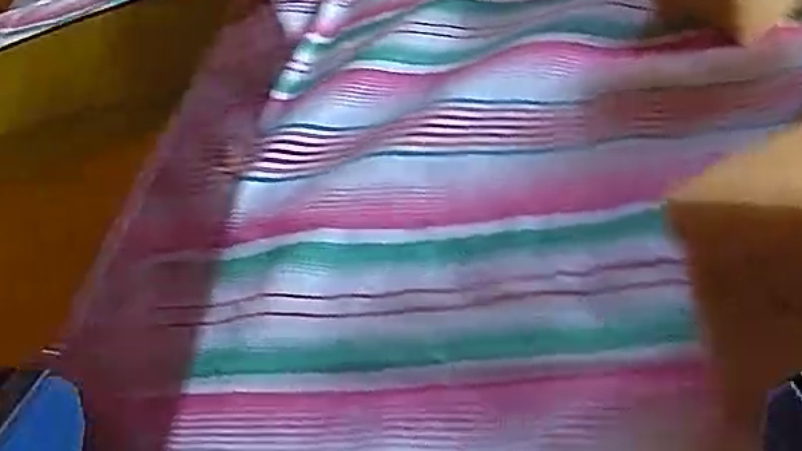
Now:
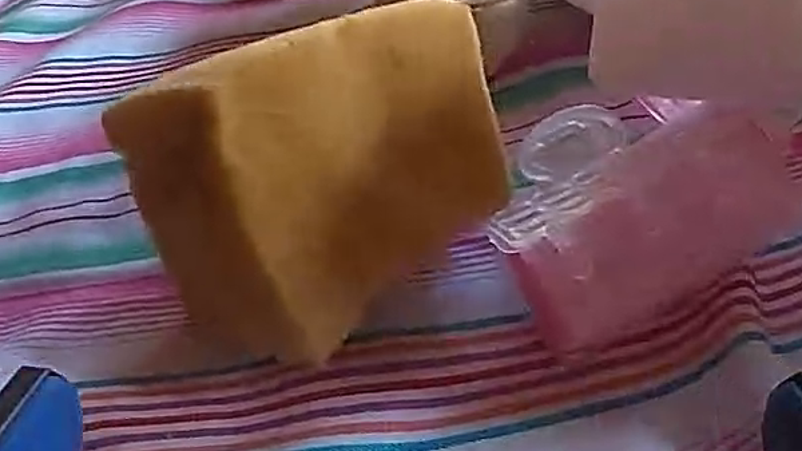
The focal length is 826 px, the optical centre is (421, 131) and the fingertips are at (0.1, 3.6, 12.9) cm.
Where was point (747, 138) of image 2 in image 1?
out of view
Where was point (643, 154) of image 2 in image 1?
out of view
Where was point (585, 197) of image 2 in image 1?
out of view
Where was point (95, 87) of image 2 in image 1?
[510, 134]
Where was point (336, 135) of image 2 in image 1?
out of view
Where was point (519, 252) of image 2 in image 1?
out of view
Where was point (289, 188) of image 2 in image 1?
out of view
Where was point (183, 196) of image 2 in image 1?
out of view
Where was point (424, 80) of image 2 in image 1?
out of view
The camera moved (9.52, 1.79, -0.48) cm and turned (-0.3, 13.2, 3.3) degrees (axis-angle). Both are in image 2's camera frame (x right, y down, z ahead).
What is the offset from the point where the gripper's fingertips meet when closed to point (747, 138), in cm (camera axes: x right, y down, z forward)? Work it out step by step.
Same point in image 1: out of view, so can't triangulate
Depth ≈ 17.4 cm
Right of the camera ≈ 7.3 cm
Down from the camera ≈ 0.2 cm
Offset = (right, down, depth) - fingertips = (7.3, 0.2, 17.4) - (0.1, 3.6, 12.9) = (7.2, -3.4, 4.5) cm
Between the fingers? no
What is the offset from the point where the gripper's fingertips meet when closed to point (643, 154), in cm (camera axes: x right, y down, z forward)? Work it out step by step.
Same point in image 1: out of view, so can't triangulate
Depth ≈ 17.7 cm
Right of the camera = (x - centre x) × depth / focal length = (643 - 421) × 17.7 / 826 = 4.8 cm
Down from the camera = (y - centre y) × depth / focal length = (154 - 131) × 17.7 / 826 = 0.5 cm
Offset = (right, down, depth) - fingertips = (4.8, 0.5, 17.7) - (0.1, 3.6, 12.9) = (4.7, -3.1, 4.8) cm
Between the fingers? no
